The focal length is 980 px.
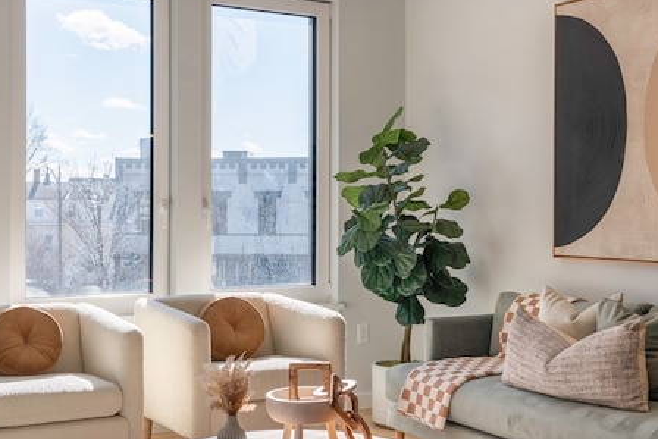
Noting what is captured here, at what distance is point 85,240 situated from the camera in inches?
198

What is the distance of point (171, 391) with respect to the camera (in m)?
4.38

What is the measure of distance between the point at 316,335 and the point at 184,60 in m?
1.66

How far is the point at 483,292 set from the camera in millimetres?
5283

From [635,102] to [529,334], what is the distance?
3.89ft

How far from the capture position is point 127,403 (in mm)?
4008

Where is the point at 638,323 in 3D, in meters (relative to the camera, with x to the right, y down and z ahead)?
(1.14, 0.39, 3.64)

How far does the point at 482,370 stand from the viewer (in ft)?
14.0

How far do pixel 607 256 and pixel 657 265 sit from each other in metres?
0.29

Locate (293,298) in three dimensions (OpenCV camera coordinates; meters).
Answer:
(-0.19, 0.42, 5.18)

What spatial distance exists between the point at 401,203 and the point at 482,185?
48 cm

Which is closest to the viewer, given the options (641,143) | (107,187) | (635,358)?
(635,358)

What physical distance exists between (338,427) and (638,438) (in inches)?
45.7

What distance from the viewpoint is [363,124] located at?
18.9 feet

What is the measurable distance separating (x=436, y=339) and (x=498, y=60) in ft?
5.15

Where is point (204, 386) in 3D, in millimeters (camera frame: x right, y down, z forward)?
(-393, 530, 3095)

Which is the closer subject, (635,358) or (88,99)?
(635,358)

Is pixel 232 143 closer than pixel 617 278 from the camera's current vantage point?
No

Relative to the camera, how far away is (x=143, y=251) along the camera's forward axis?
517 centimetres

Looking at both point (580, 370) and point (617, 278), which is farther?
point (617, 278)

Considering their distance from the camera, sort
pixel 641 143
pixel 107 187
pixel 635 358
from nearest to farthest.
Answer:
pixel 635 358 < pixel 641 143 < pixel 107 187

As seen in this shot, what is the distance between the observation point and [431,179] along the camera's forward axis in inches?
223

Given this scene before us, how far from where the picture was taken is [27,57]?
4.88 metres
